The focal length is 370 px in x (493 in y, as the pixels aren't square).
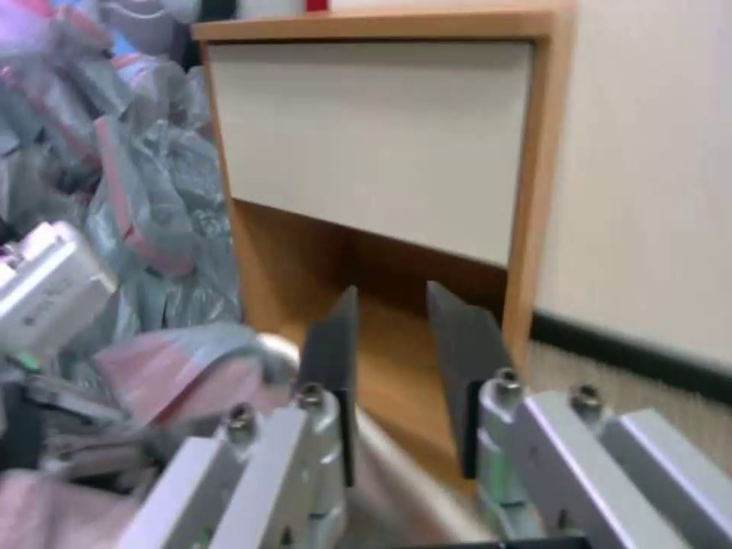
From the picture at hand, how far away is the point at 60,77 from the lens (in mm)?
814

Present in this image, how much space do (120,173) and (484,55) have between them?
2.177 ft

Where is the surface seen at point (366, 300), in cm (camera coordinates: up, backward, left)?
(-3.4, -71.7, 0.1)

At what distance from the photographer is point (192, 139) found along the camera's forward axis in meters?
0.982

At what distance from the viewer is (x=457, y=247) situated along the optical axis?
37.8cm

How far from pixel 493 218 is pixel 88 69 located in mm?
997

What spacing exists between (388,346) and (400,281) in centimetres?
15.8

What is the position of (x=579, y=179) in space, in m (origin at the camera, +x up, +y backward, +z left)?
(0.118, -0.600, -0.346)

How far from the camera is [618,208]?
587 millimetres

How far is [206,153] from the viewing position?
38.18 inches

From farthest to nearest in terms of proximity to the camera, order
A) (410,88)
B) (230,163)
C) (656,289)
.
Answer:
1. (656,289)
2. (230,163)
3. (410,88)

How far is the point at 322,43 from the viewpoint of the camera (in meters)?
0.361

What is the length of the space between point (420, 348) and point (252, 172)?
333mm

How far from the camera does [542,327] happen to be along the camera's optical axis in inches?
28.09

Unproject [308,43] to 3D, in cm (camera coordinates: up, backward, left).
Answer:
(17.5, -36.8, 5.8)

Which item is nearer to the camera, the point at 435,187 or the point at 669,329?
the point at 435,187

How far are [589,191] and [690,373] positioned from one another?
299 millimetres

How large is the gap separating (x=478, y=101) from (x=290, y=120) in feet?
0.682

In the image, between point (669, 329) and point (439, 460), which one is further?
point (669, 329)

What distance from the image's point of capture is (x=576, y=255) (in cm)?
64.7

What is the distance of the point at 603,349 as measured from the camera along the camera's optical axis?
0.681 meters

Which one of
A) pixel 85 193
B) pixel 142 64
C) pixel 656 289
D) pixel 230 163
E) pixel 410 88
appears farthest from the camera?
pixel 142 64

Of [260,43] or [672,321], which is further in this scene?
[672,321]
